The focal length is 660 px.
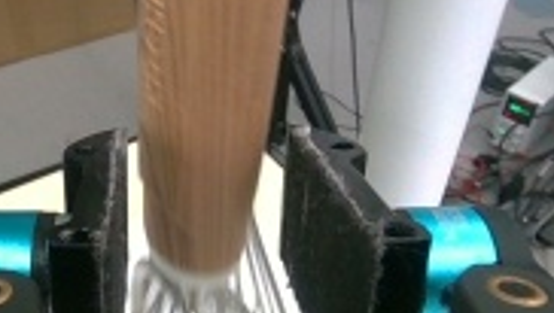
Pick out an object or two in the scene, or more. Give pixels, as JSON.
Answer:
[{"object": "whisk", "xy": [211, 101]}]

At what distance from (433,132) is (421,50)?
0.058 feet

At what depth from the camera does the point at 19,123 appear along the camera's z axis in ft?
5.17

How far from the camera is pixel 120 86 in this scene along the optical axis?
1730 mm

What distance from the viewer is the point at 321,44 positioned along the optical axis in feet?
6.49

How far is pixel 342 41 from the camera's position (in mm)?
2000

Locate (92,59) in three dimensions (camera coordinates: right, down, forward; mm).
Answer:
(-520, -277, 1816)

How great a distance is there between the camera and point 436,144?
134 millimetres

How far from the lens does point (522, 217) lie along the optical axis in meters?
1.46

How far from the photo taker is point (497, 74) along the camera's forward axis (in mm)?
1878

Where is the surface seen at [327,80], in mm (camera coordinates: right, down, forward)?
(124, -204, 1839)

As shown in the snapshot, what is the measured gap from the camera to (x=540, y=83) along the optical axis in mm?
1587

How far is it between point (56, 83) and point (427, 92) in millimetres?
1713
